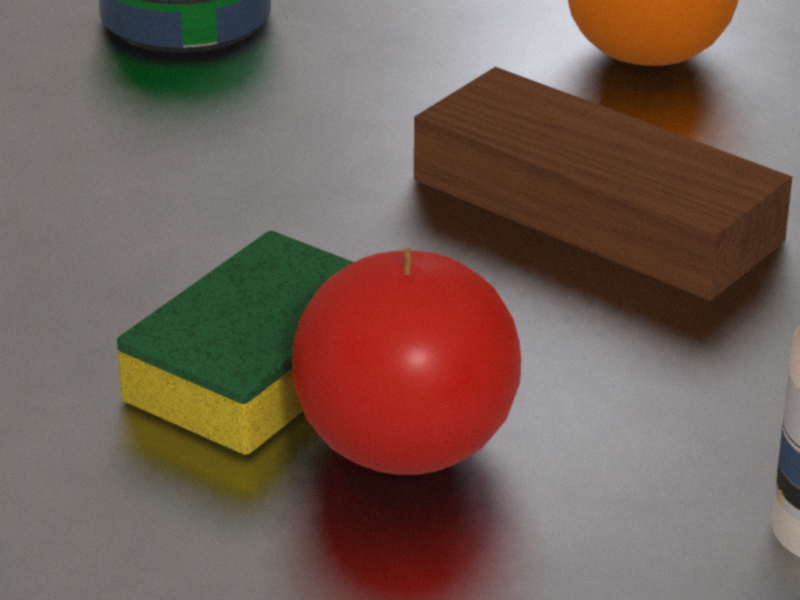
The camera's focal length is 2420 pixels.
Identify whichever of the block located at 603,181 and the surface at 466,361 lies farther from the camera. the block located at 603,181
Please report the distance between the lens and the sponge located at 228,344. 0.914 m
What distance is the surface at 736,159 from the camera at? 1.028 m
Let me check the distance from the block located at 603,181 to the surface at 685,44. 0.147 m
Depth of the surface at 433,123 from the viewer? 1.052 m
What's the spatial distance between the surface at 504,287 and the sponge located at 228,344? 0.141 m
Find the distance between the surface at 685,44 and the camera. 1.132 m
